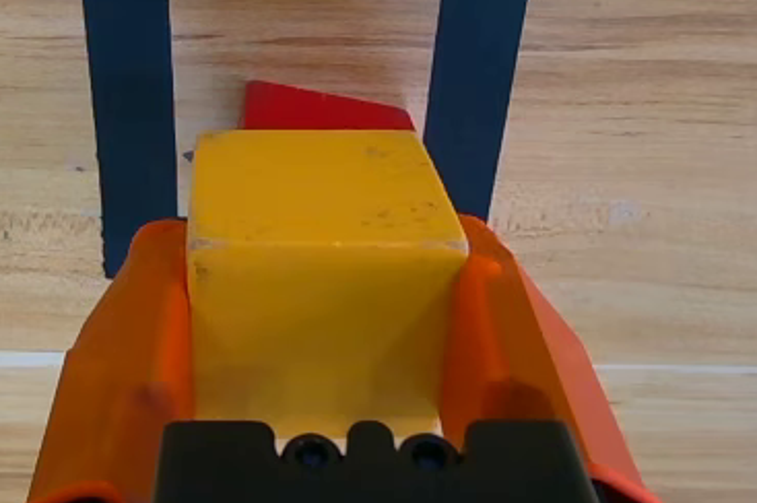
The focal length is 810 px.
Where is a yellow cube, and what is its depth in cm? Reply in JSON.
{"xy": [324, 277], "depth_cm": 12.3}
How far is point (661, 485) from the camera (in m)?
0.263
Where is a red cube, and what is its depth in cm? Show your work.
Pixel: (331, 112)
Endpoints: (244, 105), (393, 106)
Size in the image = sqrt((393 - 244)^2 + (106 - 105)^2) = 149 px
True size ≈ 3.6 cm
Distance = focal length * true size / size in the image = 810 * 3.6 / 149 = 19.6 cm
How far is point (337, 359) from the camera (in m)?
0.131
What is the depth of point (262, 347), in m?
0.129
